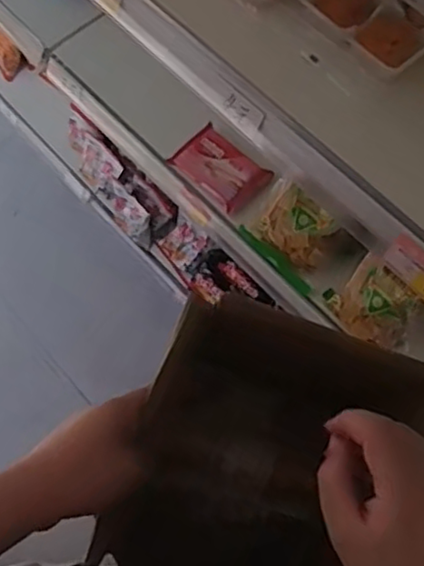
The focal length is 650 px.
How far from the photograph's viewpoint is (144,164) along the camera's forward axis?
1.15 m

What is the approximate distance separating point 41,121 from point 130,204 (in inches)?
18.14

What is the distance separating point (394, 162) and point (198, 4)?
26.4 cm

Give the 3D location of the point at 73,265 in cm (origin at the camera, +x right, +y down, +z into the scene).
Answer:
(-37.8, -4.9, 180.3)

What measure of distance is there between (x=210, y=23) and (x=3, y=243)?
1280 mm

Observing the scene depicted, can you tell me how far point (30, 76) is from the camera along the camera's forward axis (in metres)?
1.78

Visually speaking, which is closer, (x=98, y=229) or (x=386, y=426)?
(x=386, y=426)

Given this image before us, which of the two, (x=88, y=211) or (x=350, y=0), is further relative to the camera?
(x=88, y=211)

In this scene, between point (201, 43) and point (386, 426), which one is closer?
point (386, 426)

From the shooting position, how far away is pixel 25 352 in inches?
70.19

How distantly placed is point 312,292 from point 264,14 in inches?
18.17

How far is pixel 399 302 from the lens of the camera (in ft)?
2.95

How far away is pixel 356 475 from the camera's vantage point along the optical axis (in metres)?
0.41

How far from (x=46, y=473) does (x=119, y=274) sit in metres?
1.35

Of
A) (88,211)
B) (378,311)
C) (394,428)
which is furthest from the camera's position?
(88,211)

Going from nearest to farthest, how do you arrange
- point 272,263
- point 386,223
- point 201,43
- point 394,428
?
point 394,428 → point 386,223 → point 201,43 → point 272,263

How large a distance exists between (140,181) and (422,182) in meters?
1.03

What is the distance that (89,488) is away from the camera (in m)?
0.48

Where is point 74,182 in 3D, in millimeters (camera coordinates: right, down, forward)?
(-360, -267, 1719)

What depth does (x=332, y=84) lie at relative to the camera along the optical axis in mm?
630

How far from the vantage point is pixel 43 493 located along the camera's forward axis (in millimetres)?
468

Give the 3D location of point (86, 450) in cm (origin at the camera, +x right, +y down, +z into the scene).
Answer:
(-9.1, 12.1, 48.1)

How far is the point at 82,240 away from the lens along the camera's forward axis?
180.0cm
